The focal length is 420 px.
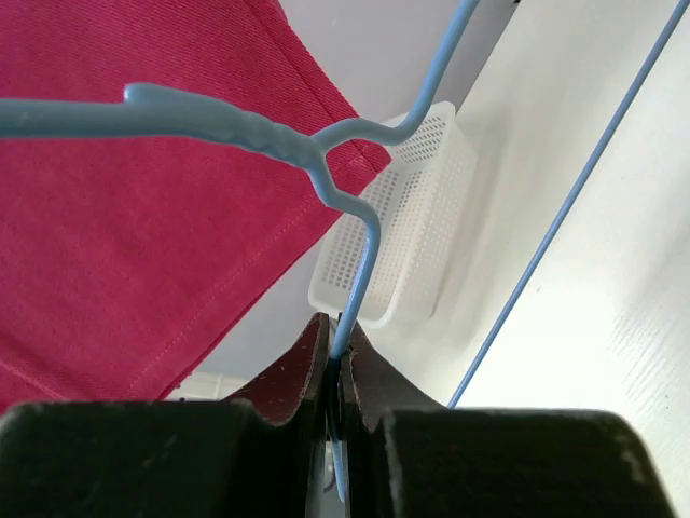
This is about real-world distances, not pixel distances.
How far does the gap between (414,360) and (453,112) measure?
36.6 cm

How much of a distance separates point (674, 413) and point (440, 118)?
46.6 cm

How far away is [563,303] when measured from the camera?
1.539ft

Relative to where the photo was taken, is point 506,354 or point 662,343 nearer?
point 662,343

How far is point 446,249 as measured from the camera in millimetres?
633

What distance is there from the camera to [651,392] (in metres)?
0.37

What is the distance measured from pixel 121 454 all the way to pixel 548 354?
50.3 centimetres

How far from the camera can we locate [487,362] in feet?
1.73

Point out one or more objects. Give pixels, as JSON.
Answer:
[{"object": "blue hanger", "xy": [204, 111]}, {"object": "white mesh basket", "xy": [399, 216]}]

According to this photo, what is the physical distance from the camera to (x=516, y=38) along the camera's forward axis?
687 mm

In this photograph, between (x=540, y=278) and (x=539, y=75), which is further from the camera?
(x=539, y=75)

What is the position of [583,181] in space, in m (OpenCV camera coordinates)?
(0.274, -0.093, 0.480)

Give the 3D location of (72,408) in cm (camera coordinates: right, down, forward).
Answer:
(-2.2, 1.2, 3.3)

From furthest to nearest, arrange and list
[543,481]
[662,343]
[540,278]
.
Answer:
[540,278], [662,343], [543,481]

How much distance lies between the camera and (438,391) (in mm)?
580

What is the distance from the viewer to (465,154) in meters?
0.63

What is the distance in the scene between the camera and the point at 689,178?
1.324ft

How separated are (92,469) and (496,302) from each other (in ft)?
1.84
